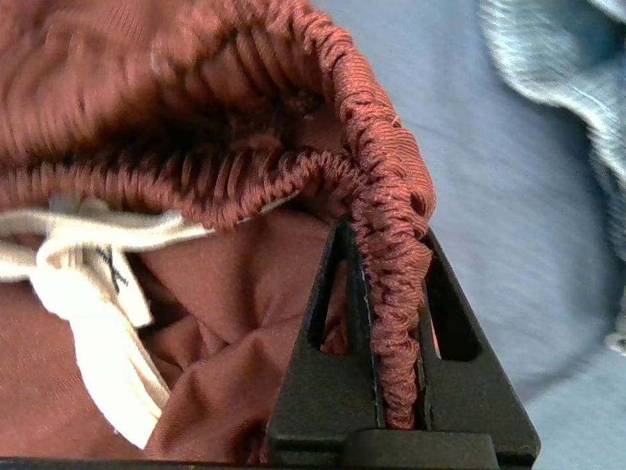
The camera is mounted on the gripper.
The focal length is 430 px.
**Question:** depth from camera for the surface at (566,344)
Round it. Write numbers in words.
**Answer:** ten inches

**Question:** depth from camera for the surface at (491,195)
Round it. Write numbers in words.
**Answer:** nine inches

**Question:** depth from camera for the surface at (450,225)
Round it. Write numbers in words.
**Answer:** nine inches

**Question:** depth from camera for the surface at (443,112)
Round it. Write numbers in words.
**Answer:** nine inches

